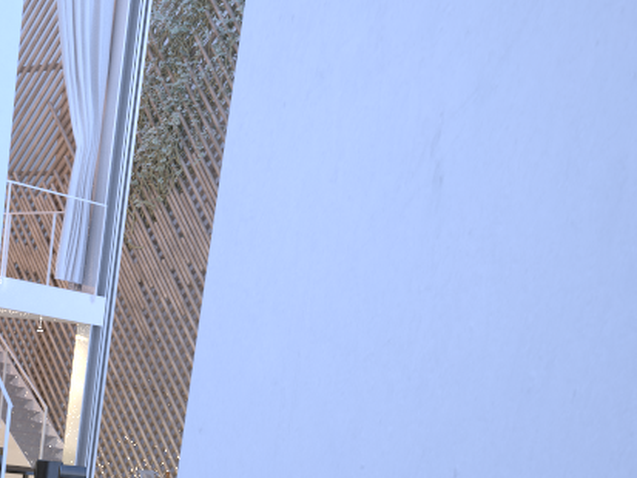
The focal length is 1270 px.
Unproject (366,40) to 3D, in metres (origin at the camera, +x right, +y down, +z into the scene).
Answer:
(0.03, -0.13, 1.08)

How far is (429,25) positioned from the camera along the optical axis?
3.41ft

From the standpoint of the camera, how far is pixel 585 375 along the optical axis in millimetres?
873

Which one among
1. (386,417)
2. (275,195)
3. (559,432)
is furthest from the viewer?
(275,195)

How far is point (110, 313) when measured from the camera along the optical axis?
8.40m

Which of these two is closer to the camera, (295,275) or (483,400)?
(483,400)

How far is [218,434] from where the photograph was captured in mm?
1122

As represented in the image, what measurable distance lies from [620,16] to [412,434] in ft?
0.88

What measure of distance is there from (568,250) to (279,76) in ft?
1.08

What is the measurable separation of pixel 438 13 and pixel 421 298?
181 mm

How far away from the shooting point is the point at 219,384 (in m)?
1.13

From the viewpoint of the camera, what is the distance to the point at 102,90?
334 inches

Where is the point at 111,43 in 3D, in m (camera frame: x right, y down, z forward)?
(-1.21, -1.04, 8.55)

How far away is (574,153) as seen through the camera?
922mm

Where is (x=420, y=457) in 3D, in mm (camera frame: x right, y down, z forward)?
(76, 142, 954)

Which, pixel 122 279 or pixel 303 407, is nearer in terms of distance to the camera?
pixel 303 407

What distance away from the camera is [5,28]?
5.80 meters

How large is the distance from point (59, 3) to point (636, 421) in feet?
25.5

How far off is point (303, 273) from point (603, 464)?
32cm

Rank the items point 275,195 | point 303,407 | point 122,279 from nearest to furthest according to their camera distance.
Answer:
point 303,407
point 275,195
point 122,279

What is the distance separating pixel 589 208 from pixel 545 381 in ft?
0.33

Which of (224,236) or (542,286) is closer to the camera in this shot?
(542,286)

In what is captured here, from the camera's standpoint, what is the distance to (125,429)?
34.7 ft
